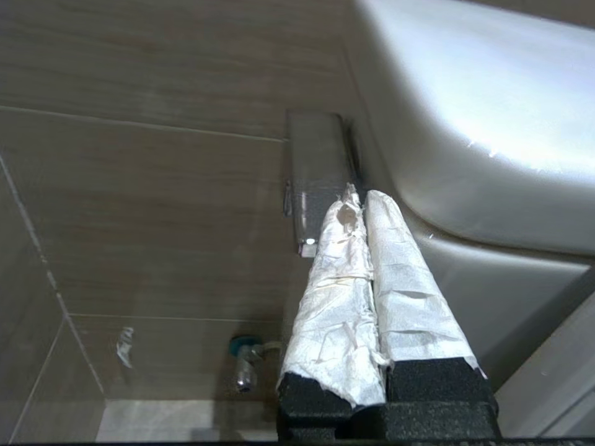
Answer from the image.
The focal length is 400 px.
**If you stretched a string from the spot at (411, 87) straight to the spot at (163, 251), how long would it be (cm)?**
41.4 centimeters

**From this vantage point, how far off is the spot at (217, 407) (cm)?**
75.2 centimeters

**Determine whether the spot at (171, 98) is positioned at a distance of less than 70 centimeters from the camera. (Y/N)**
Y

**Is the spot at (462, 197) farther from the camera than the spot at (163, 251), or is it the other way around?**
the spot at (163, 251)

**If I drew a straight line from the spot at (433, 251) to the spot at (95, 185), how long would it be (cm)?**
37.9 centimeters

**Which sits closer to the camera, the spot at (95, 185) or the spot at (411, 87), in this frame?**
the spot at (411, 87)

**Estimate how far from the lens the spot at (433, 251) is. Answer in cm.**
13.0 centimeters

